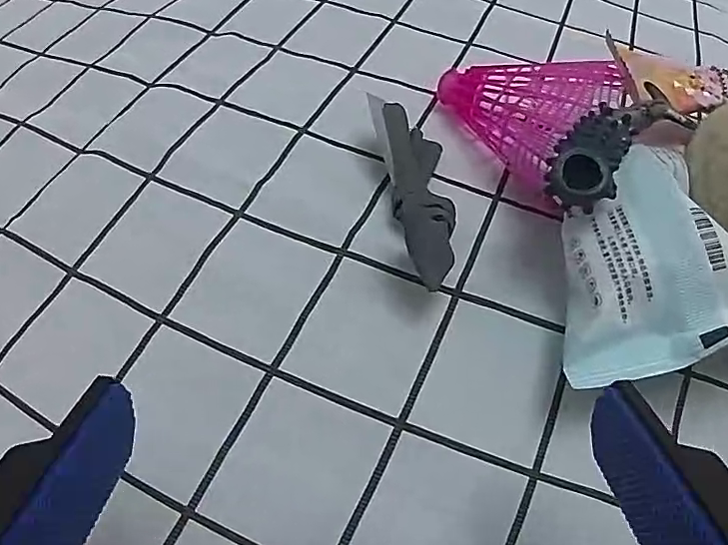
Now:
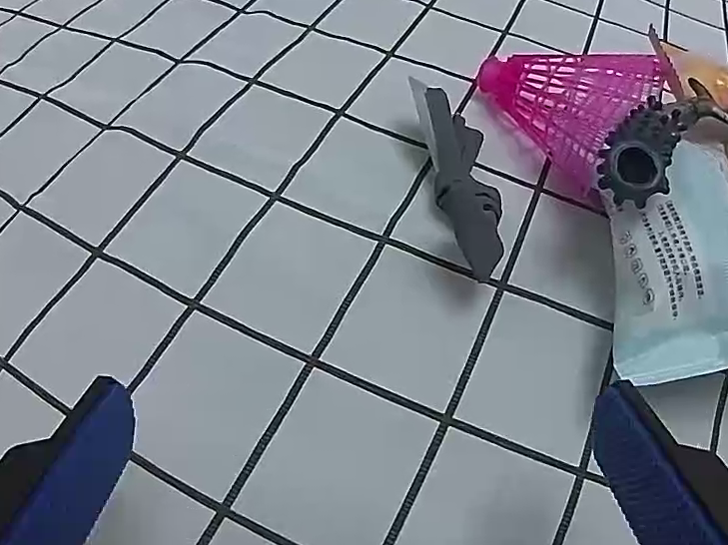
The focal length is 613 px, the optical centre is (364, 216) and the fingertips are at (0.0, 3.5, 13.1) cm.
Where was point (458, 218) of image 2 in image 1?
[410, 229]
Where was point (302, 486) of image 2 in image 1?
[261, 490]
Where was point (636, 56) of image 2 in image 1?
[593, 62]
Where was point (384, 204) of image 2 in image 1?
[344, 217]
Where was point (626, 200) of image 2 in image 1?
[573, 206]
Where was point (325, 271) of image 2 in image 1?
[285, 283]
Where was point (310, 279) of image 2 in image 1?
[271, 293]
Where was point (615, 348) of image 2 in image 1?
[565, 352]
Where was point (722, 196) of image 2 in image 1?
[672, 198]
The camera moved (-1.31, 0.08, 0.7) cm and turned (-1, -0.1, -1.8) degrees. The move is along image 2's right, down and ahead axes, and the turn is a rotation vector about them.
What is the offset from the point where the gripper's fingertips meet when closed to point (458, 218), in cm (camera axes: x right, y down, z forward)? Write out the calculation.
Same point in image 1: (410, 229)
Lens distortion: small
Without the rotation = (410, 229) rotated by (1, 0.1, 1.8) degrees = (411, 220)
Shift in x = 411 - 458 = -47 px
Pixels from centre = 411 - 364 = 47 px
Depth = (focal length * move right - pixels from centre * move ahead) / shift = (613 * (-1.31) - 47 * 0.7) / (-47) = (-803.03 - 32.9) / (-47) = -835.93 / (-47) = 17.8 cm
Right of the camera = (x - centre x) * depth / focal length = (458 - 364) * 17.8 / 613 = 2.7 cm
Down from the camera = (y - centre y) * depth / focal length = (218 - 216) * 17.8 / 613 = 0.1 cm
Offset = (right, down, depth) - fingertips = (2.7, 0.1, 17.8) - (0.0, 3.5, 13.1) = (2.7, -3.4, 4.7) cm
Between the fingers? no
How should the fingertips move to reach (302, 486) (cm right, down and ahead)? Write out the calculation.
Same point in image 1: (261, 490)
Lens distortion: too large to triangulate
Depth ≈ 13.9 cm
Right of the camera ≈ -1.5 cm
Down from the camera ≈ 6.6 cm
Offset = (right, down, depth) - fingertips = (-1.5, 6.6, 13.9) - (0.0, 3.5, 13.1) = (-1.5, 3.1, 0.8) cm
Between the fingers? no
